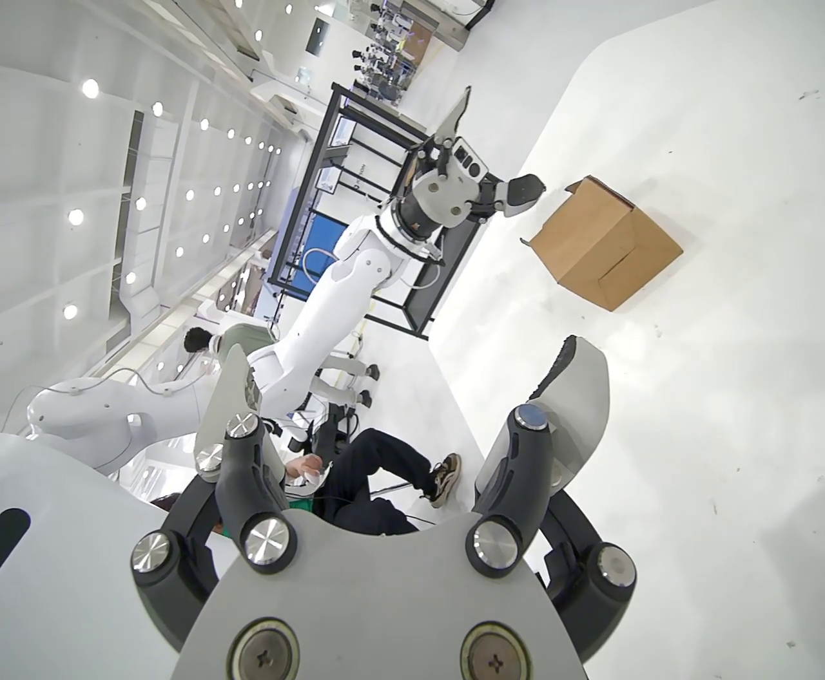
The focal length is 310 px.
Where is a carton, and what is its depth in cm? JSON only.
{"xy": [606, 245], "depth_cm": 26.8}
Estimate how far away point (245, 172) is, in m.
5.55
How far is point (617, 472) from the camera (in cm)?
26.3
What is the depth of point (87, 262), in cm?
344.4
